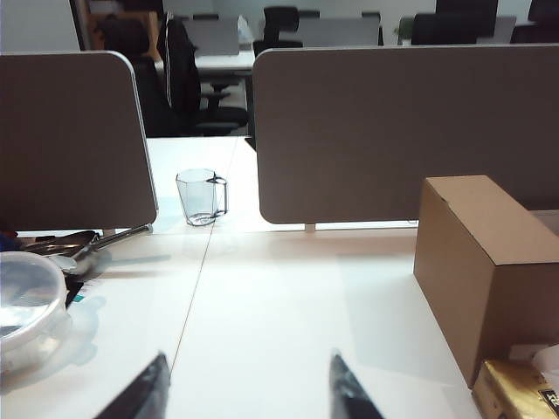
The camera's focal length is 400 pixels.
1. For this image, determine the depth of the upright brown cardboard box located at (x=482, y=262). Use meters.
0.416
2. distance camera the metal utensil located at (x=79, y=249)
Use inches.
26.2
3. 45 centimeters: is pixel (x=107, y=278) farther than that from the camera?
yes
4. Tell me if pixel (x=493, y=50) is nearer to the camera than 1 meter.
yes
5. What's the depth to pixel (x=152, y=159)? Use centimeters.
123.4
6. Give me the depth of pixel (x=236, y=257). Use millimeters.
721
